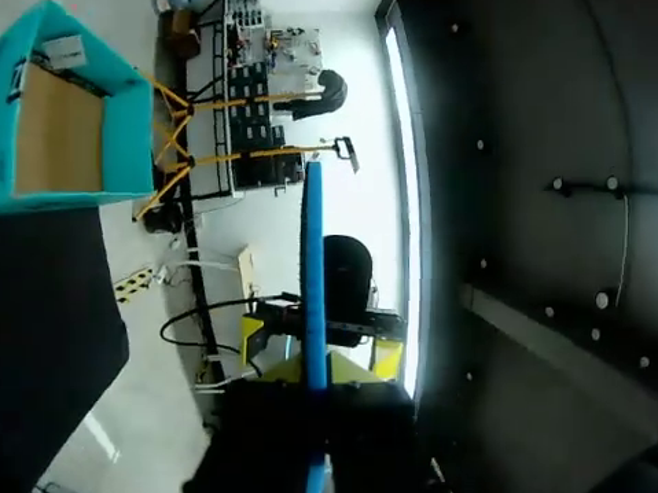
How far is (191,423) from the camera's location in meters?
2.230

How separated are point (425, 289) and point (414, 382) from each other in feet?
3.974

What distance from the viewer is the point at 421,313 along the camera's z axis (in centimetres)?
304.7

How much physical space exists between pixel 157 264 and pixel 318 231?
2568mm

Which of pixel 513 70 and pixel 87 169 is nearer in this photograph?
pixel 87 169

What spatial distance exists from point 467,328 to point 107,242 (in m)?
3.845

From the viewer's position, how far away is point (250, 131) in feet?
7.971

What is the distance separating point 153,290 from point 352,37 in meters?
3.481

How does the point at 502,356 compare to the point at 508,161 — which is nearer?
the point at 508,161

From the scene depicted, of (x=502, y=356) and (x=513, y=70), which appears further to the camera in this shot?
(x=502, y=356)

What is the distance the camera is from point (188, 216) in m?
2.838

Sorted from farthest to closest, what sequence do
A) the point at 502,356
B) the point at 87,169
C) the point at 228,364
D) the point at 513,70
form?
the point at 228,364 → the point at 502,356 → the point at 513,70 → the point at 87,169

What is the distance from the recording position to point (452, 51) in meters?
2.705

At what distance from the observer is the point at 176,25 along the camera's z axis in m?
1.996

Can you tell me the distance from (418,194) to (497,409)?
9.183 feet

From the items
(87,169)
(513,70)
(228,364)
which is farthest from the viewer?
(228,364)

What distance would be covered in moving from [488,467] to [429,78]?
5.042m

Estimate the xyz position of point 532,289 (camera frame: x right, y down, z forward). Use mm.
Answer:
(2051, 416, 2363)

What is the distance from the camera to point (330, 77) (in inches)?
84.64

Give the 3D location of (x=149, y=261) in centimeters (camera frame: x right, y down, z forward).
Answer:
(-148.1, 12.2, 205.5)

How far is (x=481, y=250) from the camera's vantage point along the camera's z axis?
3.171 meters

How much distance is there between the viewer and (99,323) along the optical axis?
0.473 m

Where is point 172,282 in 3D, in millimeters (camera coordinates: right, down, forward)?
(-1488, 339, 2456)
